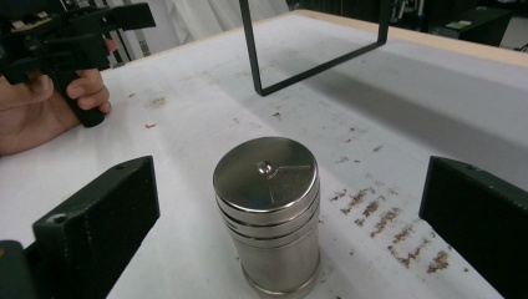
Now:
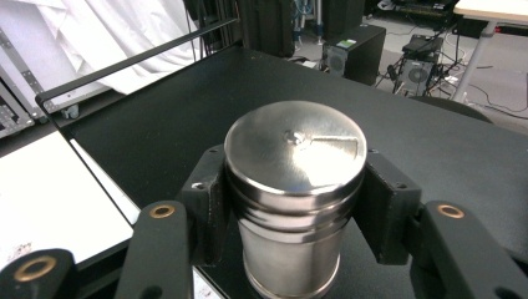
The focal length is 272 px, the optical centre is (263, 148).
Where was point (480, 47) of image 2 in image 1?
out of view
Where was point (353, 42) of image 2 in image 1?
[467, 24]
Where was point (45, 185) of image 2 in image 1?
[174, 68]
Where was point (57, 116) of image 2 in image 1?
hidden
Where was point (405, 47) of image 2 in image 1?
out of view
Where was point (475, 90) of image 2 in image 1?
out of view
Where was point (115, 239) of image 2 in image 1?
[241, 100]
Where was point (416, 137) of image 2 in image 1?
out of view
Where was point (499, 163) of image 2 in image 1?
out of view
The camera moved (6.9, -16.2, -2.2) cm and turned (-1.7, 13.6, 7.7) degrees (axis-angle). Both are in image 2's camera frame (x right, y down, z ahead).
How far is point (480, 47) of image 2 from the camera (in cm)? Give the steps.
Match in image 1: out of view, so can't triangulate
Depth: about 122.3 cm
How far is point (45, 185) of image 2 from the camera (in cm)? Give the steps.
Match in image 1: (174, 68)
Lens distortion: small
Corrected for the turn = (174, 68) rotated by (1.7, -13.6, -7.7) degrees = (81, 68)
Shift in y = 68 - 185 = -117 px
Pixels from centre = 68 - 148 = -80 px
Depth = (focal length * move down - pixels from centre * move ahead) / shift = (272 * (-16.2) - (-80) * (-2.2)) / (-117) = (-4406.4 - 176) / (-117) = -4582.4 / (-117) = 39.2 cm
